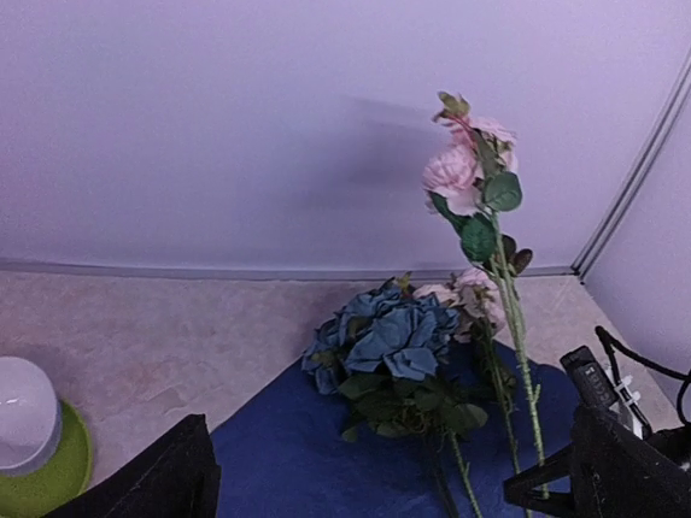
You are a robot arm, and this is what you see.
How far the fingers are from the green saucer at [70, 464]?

about 397mm

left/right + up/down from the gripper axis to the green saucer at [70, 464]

303mm left and 239mm down

